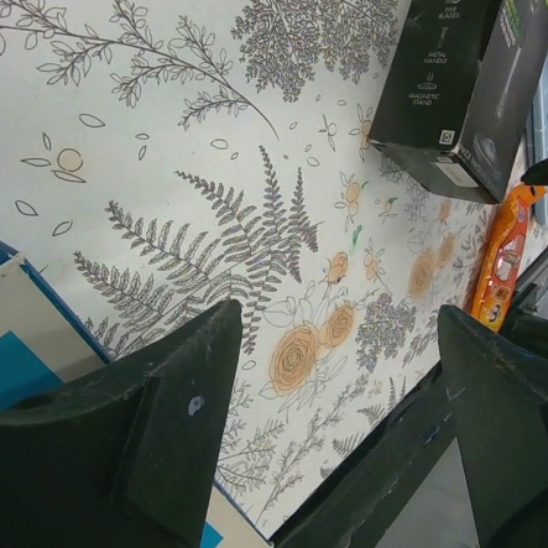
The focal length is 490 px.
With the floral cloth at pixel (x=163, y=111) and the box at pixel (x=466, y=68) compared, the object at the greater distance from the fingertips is the box.
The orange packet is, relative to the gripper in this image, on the right.
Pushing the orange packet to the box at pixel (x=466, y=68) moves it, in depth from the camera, closer
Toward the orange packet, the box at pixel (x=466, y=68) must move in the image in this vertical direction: down.
